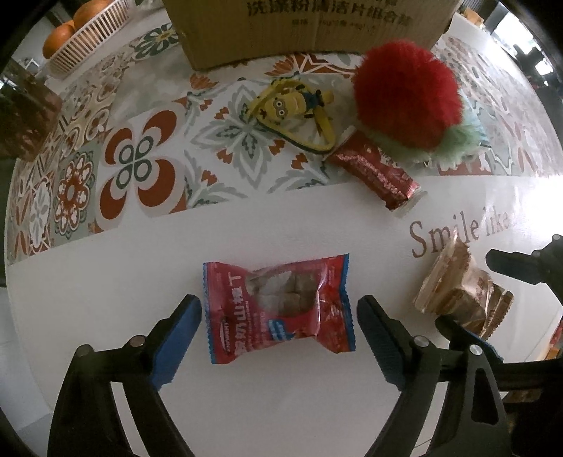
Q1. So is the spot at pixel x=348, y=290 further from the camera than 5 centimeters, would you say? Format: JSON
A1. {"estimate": true}

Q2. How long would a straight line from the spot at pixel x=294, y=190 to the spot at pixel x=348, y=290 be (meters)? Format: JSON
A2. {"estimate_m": 0.07}

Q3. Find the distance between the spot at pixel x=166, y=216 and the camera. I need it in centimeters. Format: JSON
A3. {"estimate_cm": 13}

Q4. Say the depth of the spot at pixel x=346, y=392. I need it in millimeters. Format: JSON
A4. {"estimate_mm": 119}

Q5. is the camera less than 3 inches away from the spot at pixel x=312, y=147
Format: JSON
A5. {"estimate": false}

